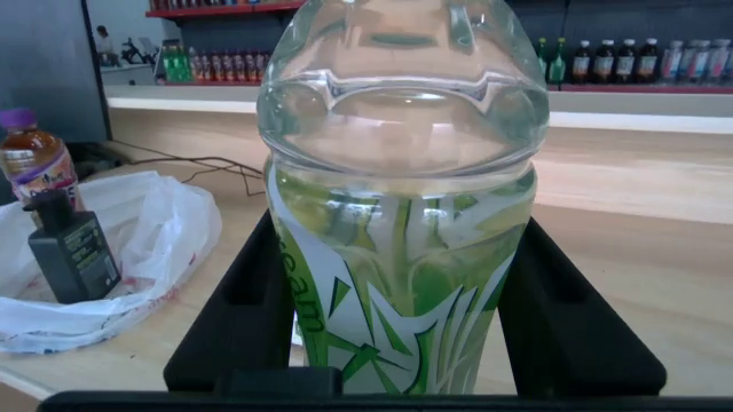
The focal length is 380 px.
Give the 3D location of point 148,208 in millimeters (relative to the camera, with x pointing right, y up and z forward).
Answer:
(-279, -3, 479)

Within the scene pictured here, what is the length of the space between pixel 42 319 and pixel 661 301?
61.2 centimetres

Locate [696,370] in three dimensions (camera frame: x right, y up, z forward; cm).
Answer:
(27.4, -13.6, 31.0)

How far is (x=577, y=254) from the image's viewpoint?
1.480 ft

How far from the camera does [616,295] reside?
38.7cm

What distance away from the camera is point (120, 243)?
47.5 cm

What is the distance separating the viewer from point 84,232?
0.41 m

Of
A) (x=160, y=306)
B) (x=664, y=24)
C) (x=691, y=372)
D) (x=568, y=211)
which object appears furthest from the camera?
(x=664, y=24)

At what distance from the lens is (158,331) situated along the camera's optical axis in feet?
1.25

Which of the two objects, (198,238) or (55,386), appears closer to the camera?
(55,386)

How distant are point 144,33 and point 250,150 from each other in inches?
114.74

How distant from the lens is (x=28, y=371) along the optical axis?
34.8cm

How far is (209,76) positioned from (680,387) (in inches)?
88.46

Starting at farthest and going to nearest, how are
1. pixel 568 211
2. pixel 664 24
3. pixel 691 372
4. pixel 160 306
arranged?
pixel 664 24 > pixel 568 211 > pixel 160 306 > pixel 691 372

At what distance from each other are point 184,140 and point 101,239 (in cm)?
43.9

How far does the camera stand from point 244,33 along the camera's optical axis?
211.7 centimetres

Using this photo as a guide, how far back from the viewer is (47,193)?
0.41 meters

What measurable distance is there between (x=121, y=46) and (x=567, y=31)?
3.18m

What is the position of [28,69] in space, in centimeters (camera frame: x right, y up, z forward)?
(-61.3, 25.0, 67.7)

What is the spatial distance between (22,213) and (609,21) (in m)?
2.11

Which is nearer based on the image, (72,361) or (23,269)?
(72,361)

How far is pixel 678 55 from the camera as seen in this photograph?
148.6 centimetres

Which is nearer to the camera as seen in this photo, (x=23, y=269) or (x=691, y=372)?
(x=691, y=372)
